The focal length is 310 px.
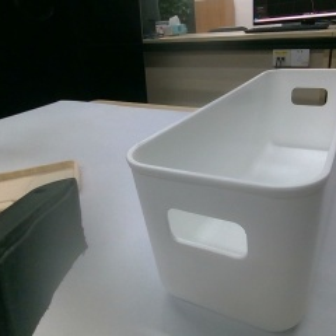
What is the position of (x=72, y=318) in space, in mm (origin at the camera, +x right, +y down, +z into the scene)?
(-57, 90, 189)

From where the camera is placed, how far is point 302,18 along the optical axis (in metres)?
1.591

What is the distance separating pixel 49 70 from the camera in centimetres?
166.7

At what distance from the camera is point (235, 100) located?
0.266m

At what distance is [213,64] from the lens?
1.619 m

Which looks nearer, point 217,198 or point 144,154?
point 217,198

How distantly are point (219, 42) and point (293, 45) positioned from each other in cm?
30.6

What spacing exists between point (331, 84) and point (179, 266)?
0.271 m

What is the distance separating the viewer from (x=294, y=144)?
362mm

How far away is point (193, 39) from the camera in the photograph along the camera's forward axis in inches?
51.62

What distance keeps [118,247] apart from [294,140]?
0.247 m

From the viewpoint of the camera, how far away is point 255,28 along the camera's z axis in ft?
5.441

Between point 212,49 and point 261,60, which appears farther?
point 261,60

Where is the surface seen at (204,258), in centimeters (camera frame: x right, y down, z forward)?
(1.9, 4.6, 15.3)

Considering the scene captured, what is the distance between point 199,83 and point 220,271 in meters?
1.661

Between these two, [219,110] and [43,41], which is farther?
[43,41]

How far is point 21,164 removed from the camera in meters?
0.430

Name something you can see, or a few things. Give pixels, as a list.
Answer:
- lit monitors [310, 8]
